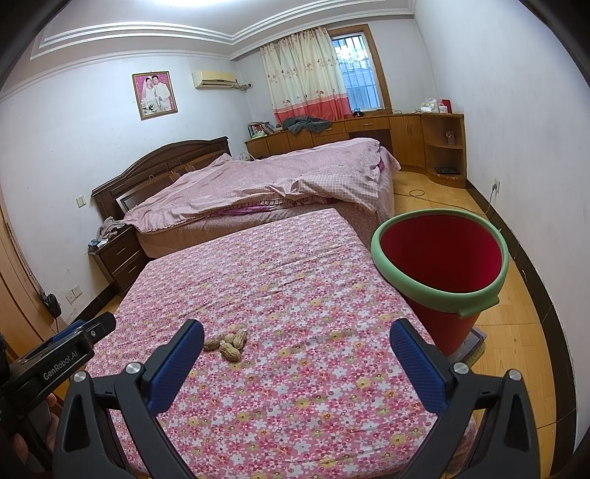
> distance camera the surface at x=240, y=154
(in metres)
3.299 metres
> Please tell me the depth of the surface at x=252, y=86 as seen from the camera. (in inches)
121.9 inches
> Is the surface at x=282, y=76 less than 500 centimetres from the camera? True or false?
true
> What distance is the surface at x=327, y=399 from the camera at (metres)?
0.182 metres
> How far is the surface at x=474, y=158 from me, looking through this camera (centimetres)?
144.0 centimetres
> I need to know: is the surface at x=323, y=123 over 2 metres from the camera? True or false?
true
